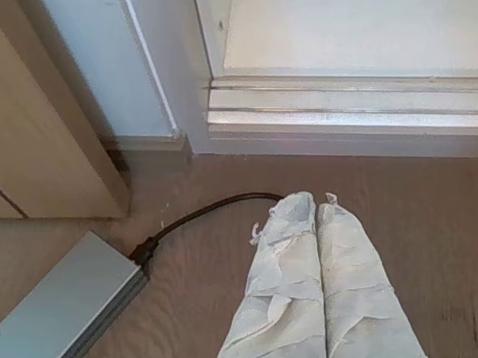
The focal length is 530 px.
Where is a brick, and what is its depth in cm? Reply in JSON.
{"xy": [63, 312], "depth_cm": 70.8}
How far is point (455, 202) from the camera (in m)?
0.805
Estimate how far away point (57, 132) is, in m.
0.589
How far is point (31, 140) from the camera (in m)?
0.604
